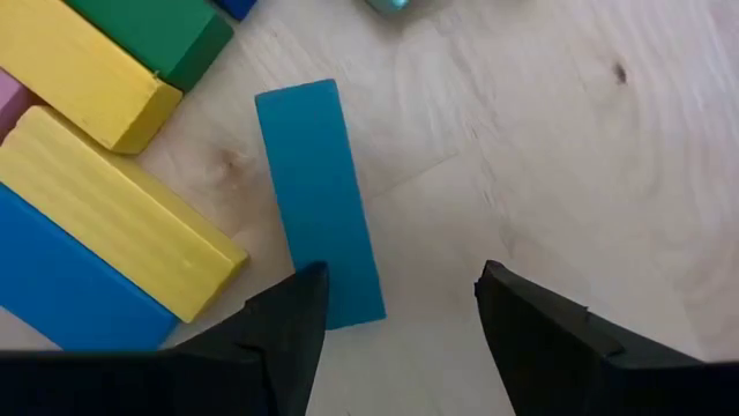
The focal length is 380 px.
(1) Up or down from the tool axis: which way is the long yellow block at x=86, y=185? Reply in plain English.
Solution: To aim directly at the long yellow block at x=86, y=185, the end effector must shift, in its own frame, up.
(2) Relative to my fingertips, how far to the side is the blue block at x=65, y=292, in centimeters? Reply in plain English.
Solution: The arm's lateral step to align the jaws with the blue block at x=65, y=292 is 10.2 centimeters to the left.
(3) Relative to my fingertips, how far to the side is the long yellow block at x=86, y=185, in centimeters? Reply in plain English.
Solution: The arm's lateral step to align the jaws with the long yellow block at x=86, y=185 is 9.3 centimeters to the left.
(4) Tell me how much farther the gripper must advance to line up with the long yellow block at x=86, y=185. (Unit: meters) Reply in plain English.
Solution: In the pointing direction, the distance still to close between the jaws and the long yellow block at x=86, y=185 is 0.007 meters.
